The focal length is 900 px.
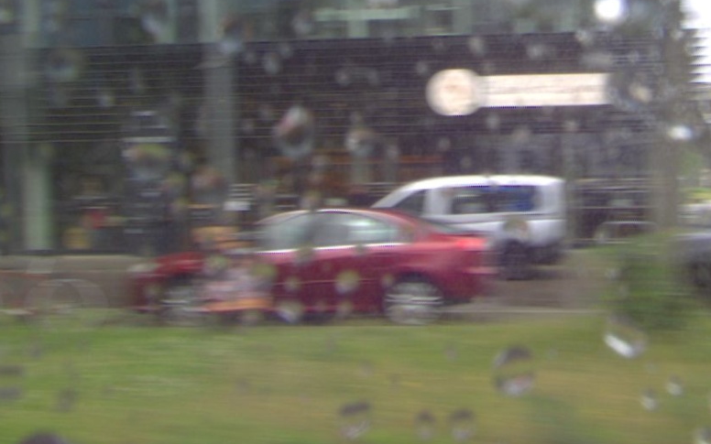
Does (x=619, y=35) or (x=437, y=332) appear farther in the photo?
(x=619, y=35)

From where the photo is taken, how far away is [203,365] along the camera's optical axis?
735 centimetres

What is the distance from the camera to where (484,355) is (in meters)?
7.63

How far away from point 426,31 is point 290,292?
16.6 m

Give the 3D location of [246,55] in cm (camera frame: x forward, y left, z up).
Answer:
(2252, 260, 396)

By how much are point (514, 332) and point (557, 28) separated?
1417 cm

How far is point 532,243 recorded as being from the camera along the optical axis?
15616mm

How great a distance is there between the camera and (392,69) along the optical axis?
72.0 ft

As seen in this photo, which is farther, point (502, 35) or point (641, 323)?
point (502, 35)

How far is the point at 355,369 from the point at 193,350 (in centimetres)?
189

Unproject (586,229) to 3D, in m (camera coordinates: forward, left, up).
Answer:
(25.60, -6.76, -0.21)

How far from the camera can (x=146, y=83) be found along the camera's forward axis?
23.1 metres

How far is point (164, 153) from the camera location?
2229 centimetres

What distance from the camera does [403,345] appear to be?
819 cm

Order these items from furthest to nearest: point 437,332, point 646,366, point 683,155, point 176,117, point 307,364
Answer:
point 176,117, point 437,332, point 683,155, point 307,364, point 646,366

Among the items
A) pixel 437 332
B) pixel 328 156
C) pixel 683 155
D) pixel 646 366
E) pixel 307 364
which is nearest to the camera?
pixel 646 366

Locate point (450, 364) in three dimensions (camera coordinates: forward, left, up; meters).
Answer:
(7.17, -0.77, -1.10)

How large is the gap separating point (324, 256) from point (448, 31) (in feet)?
48.7

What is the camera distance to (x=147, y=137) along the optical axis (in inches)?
881

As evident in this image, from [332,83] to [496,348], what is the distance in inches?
587

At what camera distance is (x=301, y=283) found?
10752mm

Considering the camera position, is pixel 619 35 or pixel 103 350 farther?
pixel 619 35

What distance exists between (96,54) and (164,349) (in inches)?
652
